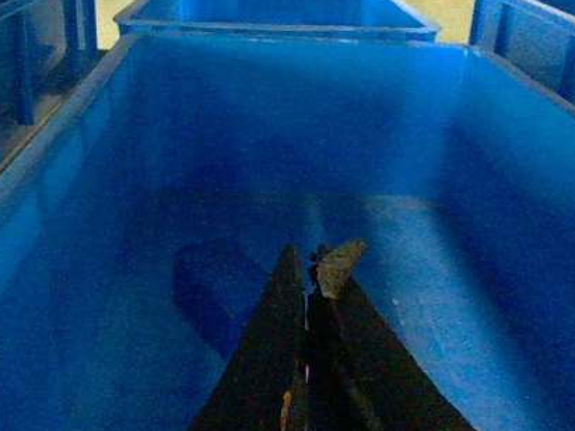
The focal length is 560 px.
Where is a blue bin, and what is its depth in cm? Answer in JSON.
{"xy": [251, 3], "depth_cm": 93.5}
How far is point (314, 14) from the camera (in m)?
0.93
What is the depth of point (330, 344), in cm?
7.7
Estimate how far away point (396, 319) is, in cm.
41.0
